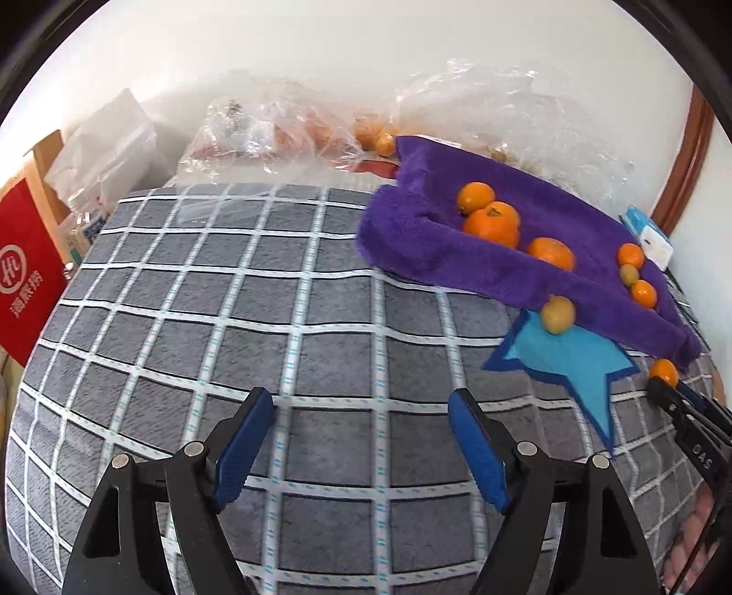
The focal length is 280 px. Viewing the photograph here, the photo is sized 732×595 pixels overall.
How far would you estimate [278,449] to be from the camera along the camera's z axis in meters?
0.105

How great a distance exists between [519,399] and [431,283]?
8.9 cm

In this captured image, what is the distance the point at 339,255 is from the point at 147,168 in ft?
1.267

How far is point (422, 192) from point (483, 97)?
0.279 meters

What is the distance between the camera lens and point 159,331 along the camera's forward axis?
13.0 centimetres

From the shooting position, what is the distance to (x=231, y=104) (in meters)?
0.225

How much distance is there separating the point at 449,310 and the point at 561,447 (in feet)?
0.346

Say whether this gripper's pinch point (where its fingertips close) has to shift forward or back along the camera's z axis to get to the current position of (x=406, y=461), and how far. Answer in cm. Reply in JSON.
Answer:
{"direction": "back", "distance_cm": 2.5}

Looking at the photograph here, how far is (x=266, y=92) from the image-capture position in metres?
0.242

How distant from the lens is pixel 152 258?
0.161m

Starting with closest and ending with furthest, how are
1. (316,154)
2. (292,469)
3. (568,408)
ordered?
(292,469), (568,408), (316,154)

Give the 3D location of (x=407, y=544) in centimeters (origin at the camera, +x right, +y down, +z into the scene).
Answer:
(1.8, 8.9, 8.3)

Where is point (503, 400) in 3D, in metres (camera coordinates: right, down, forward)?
(0.074, 0.043, 0.128)

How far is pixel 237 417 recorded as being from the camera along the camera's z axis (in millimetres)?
85

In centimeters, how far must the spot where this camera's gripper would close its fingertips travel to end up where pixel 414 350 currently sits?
3.5

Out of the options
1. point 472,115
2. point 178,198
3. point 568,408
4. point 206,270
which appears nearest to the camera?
point 568,408

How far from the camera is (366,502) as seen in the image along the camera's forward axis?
0.094 meters

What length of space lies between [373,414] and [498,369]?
0.246ft

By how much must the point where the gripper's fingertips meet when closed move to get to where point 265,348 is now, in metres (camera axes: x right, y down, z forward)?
(-0.047, -0.019, 0.003)

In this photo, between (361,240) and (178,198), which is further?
(178,198)

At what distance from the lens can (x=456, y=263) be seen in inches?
6.29

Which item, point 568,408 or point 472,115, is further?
point 472,115

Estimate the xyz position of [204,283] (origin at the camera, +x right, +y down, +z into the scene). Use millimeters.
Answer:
(-96, -21, 154)

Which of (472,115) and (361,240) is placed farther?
(472,115)

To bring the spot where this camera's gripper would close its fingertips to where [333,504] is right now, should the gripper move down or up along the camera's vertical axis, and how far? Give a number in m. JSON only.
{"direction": "down", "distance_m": 0.039}

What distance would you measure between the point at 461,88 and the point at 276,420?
0.431m

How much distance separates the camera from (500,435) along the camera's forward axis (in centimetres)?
7.7
